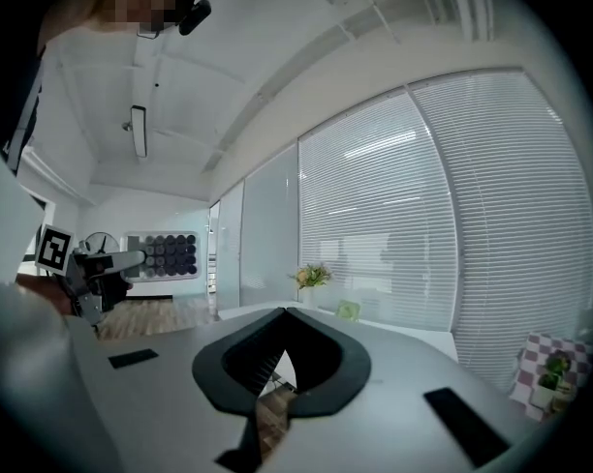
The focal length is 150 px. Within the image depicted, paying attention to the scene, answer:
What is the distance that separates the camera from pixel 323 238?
3.444ft

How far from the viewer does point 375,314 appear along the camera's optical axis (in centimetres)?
76.2

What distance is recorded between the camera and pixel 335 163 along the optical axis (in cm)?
100.1

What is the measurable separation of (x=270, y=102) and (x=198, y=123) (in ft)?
4.089

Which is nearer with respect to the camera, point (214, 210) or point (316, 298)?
point (316, 298)

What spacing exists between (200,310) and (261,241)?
196.2 cm

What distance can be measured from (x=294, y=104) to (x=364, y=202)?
1464mm

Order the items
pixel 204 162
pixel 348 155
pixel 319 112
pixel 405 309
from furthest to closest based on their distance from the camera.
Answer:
pixel 204 162 → pixel 319 112 → pixel 348 155 → pixel 405 309

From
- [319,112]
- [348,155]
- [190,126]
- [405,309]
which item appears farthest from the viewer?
[190,126]

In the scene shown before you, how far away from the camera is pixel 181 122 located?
1.637 metres

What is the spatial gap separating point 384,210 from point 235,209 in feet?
6.219

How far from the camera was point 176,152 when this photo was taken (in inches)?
89.97

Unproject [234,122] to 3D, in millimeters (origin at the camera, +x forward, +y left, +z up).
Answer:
(1917, 1001, 1876)

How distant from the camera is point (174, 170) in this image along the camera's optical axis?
2.617m

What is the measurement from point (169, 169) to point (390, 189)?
4.092 m

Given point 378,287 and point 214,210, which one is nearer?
point 378,287

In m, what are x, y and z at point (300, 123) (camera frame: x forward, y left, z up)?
(1.253, -0.050, 1.142)

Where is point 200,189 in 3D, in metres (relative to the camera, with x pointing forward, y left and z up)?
(3.021, 2.305, 1.133)

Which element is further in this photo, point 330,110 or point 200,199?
point 200,199

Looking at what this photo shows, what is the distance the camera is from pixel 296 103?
4.313 feet

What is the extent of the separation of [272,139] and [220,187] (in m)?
1.622

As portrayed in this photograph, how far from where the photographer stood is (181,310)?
78.48 inches

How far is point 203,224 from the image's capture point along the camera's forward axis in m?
3.004
